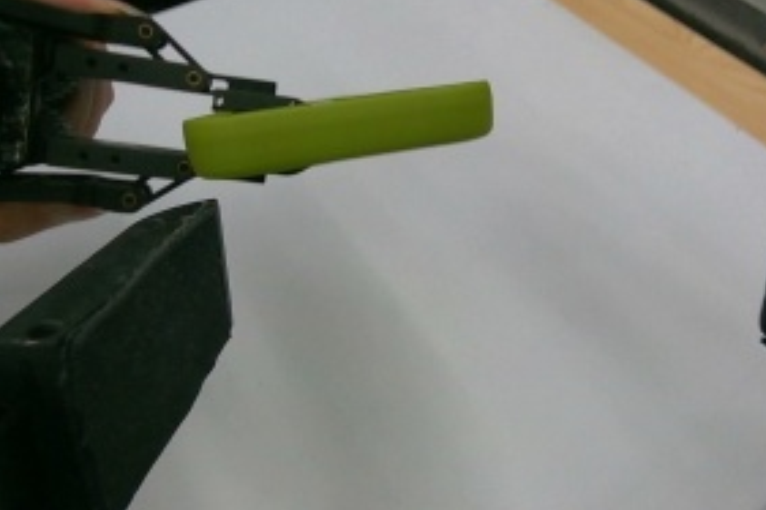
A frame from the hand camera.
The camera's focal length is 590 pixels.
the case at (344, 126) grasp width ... 1.4 cm
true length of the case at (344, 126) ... 7.0 cm
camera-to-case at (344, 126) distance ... 13.4 cm
